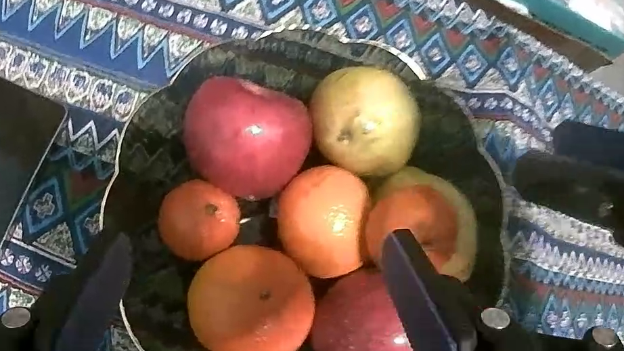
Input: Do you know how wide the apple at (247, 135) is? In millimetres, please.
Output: About 68mm, judging by the image.
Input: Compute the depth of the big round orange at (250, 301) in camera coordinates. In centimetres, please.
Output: Roughly 18.6cm from the viewpoint.
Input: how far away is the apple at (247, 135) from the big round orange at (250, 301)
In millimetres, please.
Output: Straight line: 83mm.
